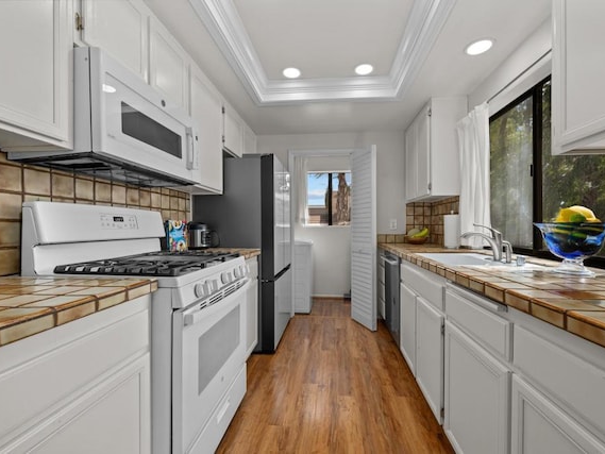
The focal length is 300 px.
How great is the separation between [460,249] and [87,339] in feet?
8.68

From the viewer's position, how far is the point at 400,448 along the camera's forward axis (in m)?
1.44

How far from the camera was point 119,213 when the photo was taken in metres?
1.63

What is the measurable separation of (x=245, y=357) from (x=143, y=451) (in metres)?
0.88

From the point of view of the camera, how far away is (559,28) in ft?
3.47

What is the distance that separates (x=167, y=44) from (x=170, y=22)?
4.3 inches

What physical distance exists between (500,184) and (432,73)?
3.44ft

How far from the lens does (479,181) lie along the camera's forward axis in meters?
2.30

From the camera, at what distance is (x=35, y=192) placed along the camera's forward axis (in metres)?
1.30

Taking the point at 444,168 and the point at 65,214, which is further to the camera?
the point at 444,168

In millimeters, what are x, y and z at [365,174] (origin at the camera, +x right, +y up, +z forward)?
(673, 555, 3199)

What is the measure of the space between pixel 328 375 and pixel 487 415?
1295 millimetres

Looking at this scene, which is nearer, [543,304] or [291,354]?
[543,304]

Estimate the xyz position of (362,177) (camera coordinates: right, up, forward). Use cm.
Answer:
(65, 54, 325)

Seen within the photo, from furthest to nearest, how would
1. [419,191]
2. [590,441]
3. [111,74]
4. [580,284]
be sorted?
[419,191] > [111,74] > [580,284] > [590,441]

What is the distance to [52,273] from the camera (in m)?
1.19

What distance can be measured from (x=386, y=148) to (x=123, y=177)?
9.78 feet

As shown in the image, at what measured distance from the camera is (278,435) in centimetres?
156

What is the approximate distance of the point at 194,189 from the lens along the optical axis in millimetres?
2334

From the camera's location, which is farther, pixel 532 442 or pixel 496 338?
pixel 496 338

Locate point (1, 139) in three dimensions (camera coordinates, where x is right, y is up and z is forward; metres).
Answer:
(-1.02, 0.30, 1.07)

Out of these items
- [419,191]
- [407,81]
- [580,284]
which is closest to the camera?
[580,284]

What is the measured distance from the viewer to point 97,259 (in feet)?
4.71
